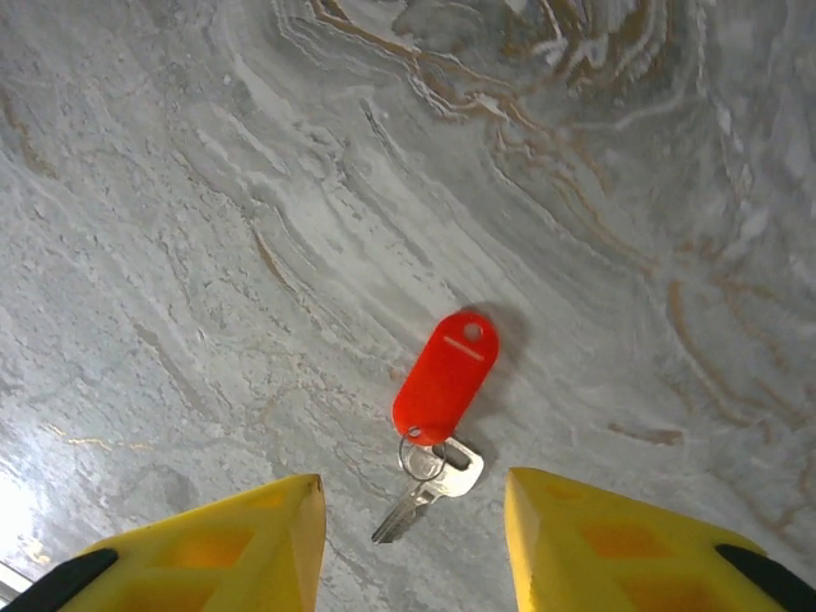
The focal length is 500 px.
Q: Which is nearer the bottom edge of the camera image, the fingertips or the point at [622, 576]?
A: The point at [622, 576] is closer to the bottom edge than the fingertips.
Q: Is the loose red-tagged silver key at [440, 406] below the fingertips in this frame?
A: No.
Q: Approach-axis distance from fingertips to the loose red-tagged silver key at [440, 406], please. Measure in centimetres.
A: 6.5 centimetres from the fingertips.
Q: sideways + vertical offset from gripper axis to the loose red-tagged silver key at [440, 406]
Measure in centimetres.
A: The gripper should go 0.9 centimetres right and 2.8 centimetres down.
